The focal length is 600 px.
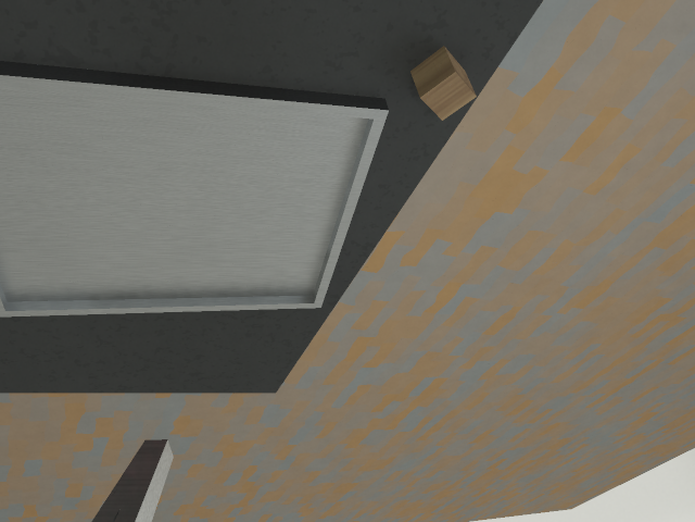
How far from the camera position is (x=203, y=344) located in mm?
577

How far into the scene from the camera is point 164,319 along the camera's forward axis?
0.53 metres

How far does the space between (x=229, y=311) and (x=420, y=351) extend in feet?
6.11

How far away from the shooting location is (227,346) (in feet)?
1.93

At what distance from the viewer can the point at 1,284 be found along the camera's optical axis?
0.46 m

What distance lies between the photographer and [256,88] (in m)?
0.35

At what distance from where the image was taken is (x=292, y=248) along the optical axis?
47.8cm

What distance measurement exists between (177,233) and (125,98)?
0.12 metres

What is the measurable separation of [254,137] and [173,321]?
0.734 feet

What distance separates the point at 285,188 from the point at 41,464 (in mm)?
2589

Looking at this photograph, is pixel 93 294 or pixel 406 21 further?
pixel 93 294

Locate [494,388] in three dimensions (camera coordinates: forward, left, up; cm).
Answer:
(279.1, -69.5, -60.2)

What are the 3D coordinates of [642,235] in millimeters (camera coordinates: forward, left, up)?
(1932, -979, 85)

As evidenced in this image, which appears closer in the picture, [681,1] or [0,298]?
[0,298]

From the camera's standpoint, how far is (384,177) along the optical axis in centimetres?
43.5

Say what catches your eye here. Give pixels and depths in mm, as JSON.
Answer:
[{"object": "tray", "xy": [146, 186], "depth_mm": 400}, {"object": "cube", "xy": [442, 84], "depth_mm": 343}]

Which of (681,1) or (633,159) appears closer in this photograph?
(681,1)

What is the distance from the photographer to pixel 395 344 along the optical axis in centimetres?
224.4
